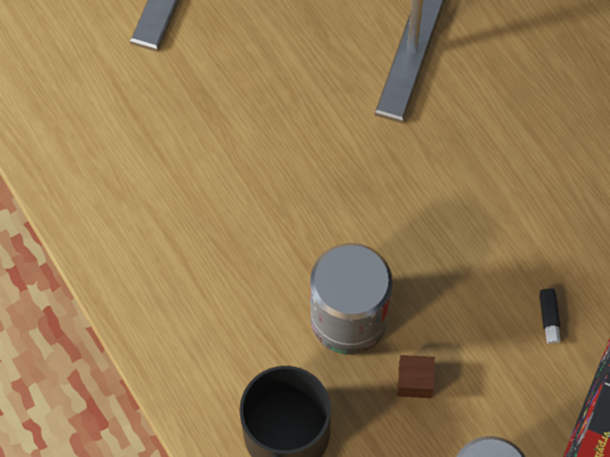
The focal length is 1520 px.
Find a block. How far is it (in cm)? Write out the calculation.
Position in the image: (416, 376)
Edge pixels: (415, 397), (417, 356)
Apparent size = sqrt((417 - 415)**2 + (397 - 356)**2) = 41 px
Actual size ~ 3.9 cm
Depth = focal length * actual size / apparent size = 1520 * 3.9 / 41 = 144.6 cm
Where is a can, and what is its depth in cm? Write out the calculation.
Position in the image: (350, 298)
Edge pixels: (311, 298), (390, 298)
Apparent size = 390 - 311 = 79 px
Actual size ~ 7.1 cm
Depth = focal length * actual size / apparent size = 1520 * 7.1 / 79 = 136.6 cm
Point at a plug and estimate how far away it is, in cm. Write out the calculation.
Position in the image: (550, 315)
Edge pixels: (546, 288), (553, 343)
Apparent size = sqrt((553 - 546)**2 + (343 - 288)**2) = 55 px
Actual size ~ 5.4 cm
Depth = focal length * actual size / apparent size = 1520 * 5.4 / 55 = 149.2 cm
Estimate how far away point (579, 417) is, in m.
1.393
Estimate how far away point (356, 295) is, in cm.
135.7
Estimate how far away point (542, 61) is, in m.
1.572
